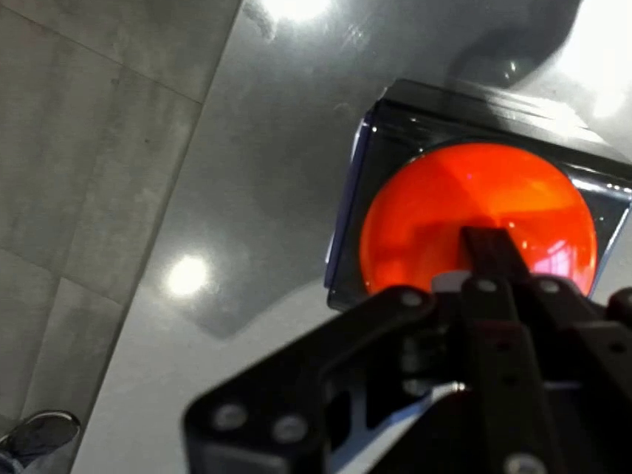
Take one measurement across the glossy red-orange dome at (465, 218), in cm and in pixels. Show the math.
Real span ≈ 7.7 cm
Edge pixels: (364, 219), (592, 217)
Apparent span = sqrt((592 - 364)^2 + (219 - 217)^2) = 228 px
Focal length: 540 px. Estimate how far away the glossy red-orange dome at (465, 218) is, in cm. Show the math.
Distance = focal length * real span / apparent span = 540 * 7.7 / 228 = 18.2 cm
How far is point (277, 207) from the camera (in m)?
0.303
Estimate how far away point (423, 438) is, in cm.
8.5
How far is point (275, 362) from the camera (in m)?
0.098
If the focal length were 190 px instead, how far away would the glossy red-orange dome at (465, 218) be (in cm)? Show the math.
Distance = focal length * real span / apparent span = 190 * 7.7 / 228 = 6.4 cm
